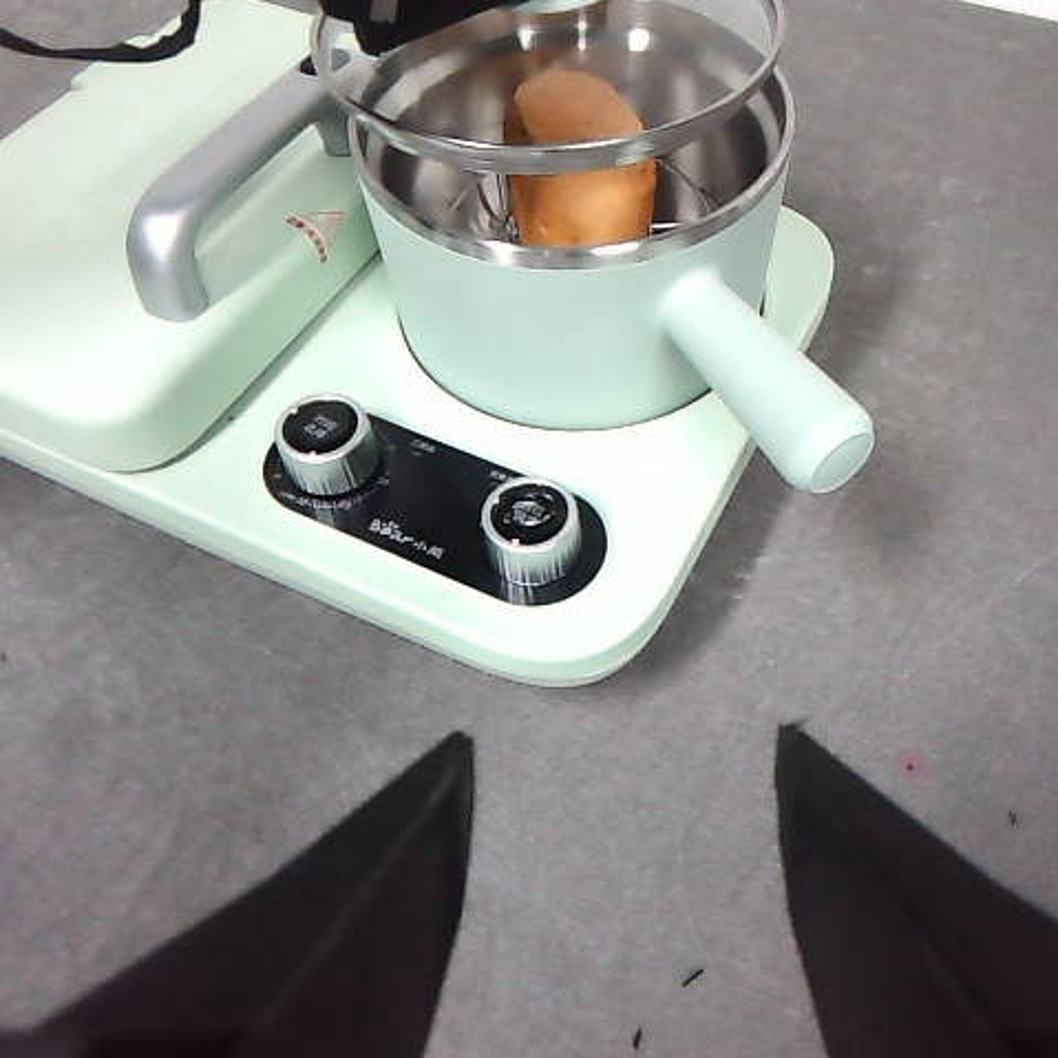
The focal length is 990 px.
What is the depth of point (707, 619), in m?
0.398
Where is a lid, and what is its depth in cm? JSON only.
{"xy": [685, 58], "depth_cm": 38.5}
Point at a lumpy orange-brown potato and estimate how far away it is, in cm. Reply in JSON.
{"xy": [579, 208], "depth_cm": 35.0}
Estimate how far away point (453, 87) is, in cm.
39.1
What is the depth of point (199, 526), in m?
0.363
